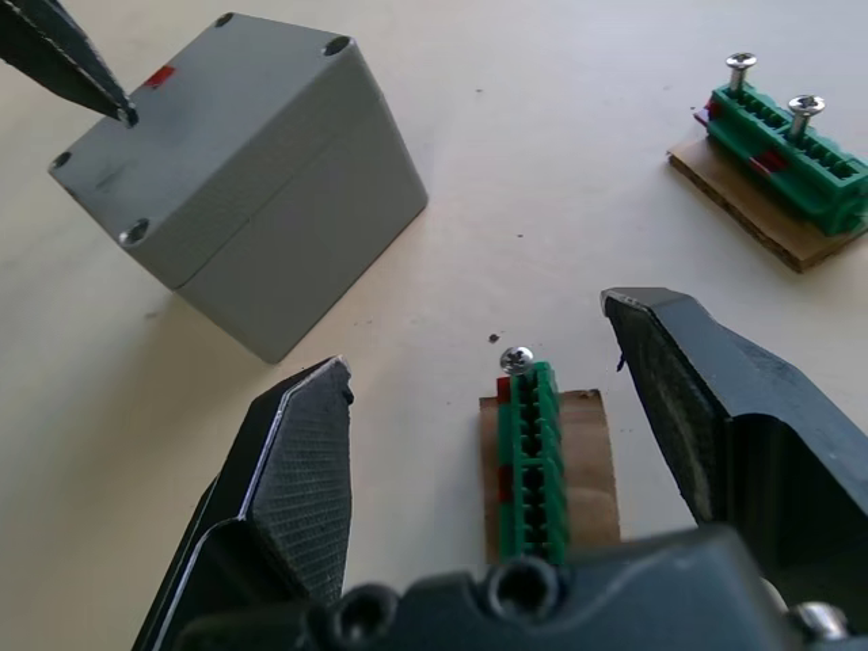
(1) Can the hand, opened 13 centimetres, get around the box?
Solution: yes
(2) What distance is the box from the camera at?
Solution: 13.1 centimetres
(3) Estimate depth: the small green terminal block.
Solution: 11.3 centimetres
